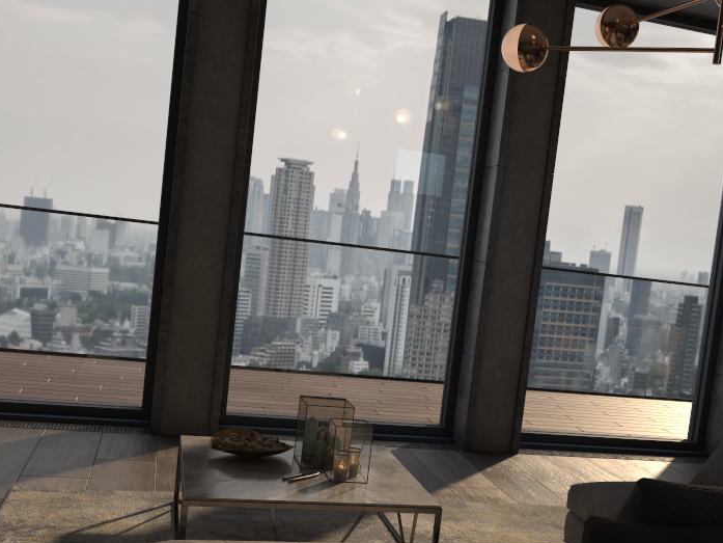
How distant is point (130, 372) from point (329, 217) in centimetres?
153

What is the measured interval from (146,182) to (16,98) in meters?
0.83

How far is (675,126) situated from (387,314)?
7.83ft

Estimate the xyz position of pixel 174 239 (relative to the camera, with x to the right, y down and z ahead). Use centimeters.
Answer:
(-105, -18, 531)

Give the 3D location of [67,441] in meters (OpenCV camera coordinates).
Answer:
(-1.57, 0.92, 4.99)

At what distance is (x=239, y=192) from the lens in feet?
17.6

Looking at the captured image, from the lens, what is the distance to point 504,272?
18.9ft

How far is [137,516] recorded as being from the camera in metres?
3.79

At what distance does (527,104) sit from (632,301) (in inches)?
62.6

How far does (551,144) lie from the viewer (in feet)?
18.8

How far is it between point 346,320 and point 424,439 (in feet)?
3.03

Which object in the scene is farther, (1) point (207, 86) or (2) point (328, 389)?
(2) point (328, 389)

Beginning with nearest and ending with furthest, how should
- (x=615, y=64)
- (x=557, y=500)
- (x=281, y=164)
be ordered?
(x=557, y=500)
(x=281, y=164)
(x=615, y=64)

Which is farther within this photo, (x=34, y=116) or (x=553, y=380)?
(x=553, y=380)

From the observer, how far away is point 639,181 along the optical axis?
20.3ft

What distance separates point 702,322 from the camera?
250 inches

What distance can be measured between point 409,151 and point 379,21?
0.81 metres

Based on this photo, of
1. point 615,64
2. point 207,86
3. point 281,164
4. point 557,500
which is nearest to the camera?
point 557,500

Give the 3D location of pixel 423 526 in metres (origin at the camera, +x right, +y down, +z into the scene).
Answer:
(0.28, 1.14, 4.02)

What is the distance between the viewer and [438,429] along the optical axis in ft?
19.6

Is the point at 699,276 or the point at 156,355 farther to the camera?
the point at 699,276

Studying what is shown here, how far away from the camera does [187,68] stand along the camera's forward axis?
527 centimetres

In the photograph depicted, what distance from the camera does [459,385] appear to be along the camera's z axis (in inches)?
234
